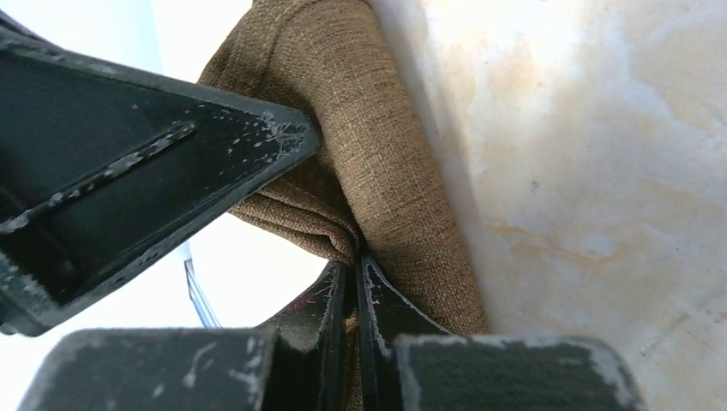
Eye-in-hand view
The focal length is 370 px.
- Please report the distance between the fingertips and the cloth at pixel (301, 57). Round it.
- Roughly 8 cm
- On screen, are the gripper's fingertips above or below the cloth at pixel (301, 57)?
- Below
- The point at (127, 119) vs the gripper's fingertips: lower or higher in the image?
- Higher
